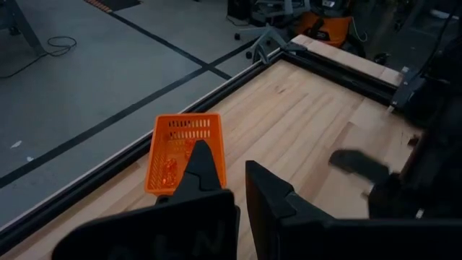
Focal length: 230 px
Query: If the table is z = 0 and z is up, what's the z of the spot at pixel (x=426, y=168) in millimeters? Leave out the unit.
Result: 183
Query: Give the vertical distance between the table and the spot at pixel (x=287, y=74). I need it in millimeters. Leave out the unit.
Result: 0
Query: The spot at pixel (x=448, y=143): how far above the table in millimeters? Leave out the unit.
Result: 203
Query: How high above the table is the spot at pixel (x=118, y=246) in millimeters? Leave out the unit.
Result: 304
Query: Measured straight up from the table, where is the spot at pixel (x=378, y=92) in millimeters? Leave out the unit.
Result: 15
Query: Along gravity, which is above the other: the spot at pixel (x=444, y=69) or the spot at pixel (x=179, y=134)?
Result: spot at pixel (x=444, y=69)
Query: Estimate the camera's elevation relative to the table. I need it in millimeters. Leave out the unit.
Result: 352
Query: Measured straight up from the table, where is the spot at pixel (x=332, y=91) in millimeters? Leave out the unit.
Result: 0
